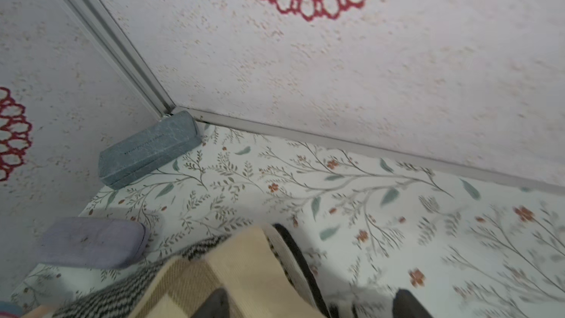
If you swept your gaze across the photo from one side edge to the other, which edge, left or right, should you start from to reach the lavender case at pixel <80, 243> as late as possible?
right
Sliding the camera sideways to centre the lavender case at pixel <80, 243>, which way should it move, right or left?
left
